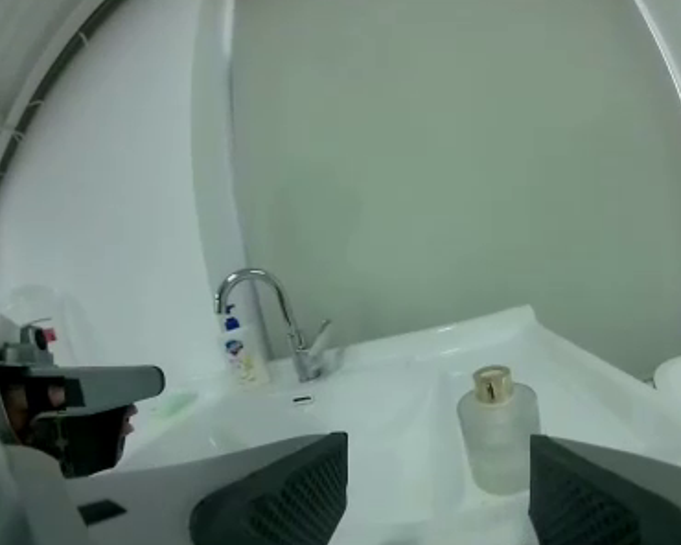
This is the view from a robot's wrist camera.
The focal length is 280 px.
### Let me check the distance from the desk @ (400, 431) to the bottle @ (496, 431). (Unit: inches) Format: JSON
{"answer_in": 13.5}

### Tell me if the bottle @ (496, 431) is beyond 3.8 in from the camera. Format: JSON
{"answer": true}

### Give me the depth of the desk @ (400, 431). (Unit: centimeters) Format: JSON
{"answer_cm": 45.9}

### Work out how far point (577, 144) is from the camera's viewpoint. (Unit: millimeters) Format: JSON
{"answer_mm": 576}

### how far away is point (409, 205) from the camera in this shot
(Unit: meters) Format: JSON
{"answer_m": 0.737}

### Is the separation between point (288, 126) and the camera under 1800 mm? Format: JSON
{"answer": true}

